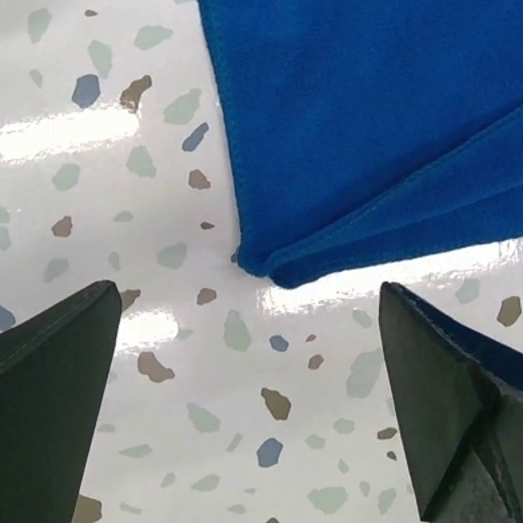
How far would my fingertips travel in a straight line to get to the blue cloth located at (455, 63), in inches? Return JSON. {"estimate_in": 6.4}
